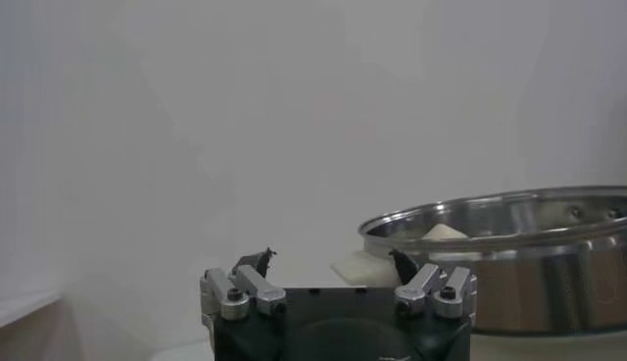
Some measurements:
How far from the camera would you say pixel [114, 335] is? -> Pixel [114, 335] sits about 616mm away.
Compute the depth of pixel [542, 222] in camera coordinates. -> 417mm or so.
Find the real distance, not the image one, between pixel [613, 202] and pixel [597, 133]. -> Around 590mm.
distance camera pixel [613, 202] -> Somewhere near 356mm.
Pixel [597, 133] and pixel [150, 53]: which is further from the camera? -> Farther: pixel [597, 133]
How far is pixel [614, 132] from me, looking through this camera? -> 801mm.
